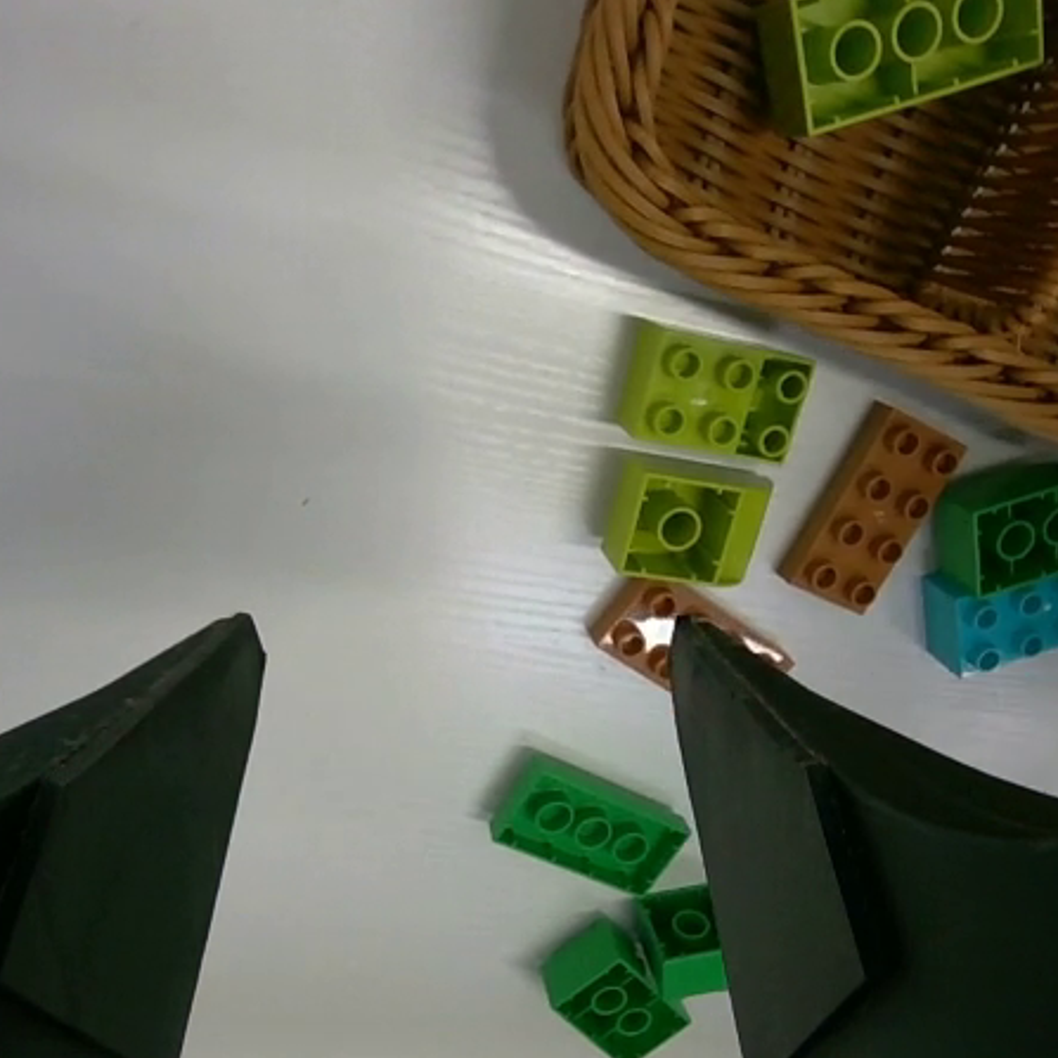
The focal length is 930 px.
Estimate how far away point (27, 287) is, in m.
0.23
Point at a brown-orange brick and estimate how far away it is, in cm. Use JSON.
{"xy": [874, 502], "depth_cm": 28.6}
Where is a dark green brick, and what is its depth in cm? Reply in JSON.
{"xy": [1026, 529], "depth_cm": 29.2}
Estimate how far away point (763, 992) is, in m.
0.10
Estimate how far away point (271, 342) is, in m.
0.25
